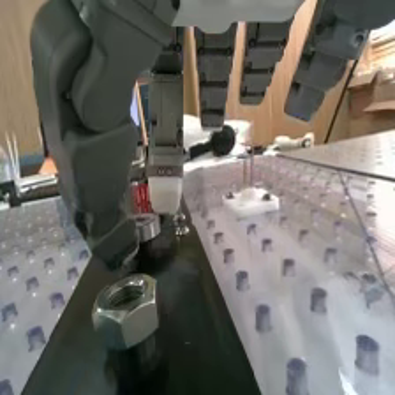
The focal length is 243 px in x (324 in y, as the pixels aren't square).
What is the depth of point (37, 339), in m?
0.104
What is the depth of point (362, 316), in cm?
8.7
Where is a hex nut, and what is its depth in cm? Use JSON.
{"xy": [126, 310], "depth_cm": 6.7}
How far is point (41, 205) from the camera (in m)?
0.356
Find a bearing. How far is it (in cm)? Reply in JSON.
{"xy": [148, 226], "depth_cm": 13.2}
